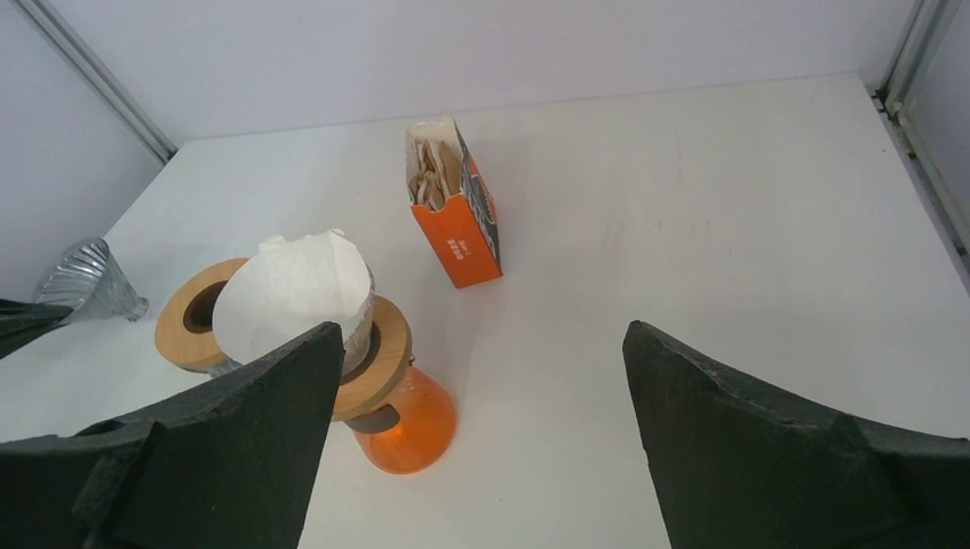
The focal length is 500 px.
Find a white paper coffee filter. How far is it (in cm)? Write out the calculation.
Location: (301, 286)
Opposite edges: (214, 309), (369, 278)
Span in pixels = √((369 - 214)² + (309 - 278)²) = 158 px
Actual span ≈ 10.1 cm
Depth = focal length · actual span / span in pixels = 500 · 10.1 / 158 = 32.0 cm
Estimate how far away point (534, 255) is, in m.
0.55
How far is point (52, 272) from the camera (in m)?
0.57
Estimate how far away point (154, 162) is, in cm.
95.2
